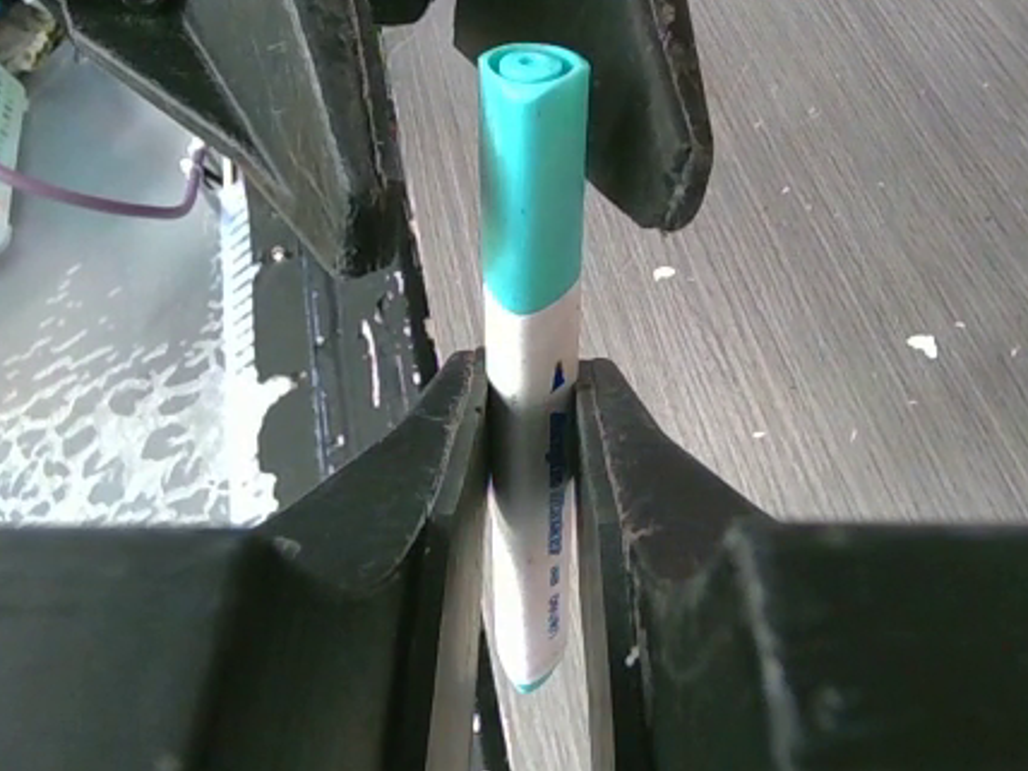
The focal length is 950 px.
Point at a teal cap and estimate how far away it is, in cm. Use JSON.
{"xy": [536, 85], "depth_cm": 9.9}
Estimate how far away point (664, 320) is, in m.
0.37
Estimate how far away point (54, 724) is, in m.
0.03
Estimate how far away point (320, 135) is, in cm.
9.9
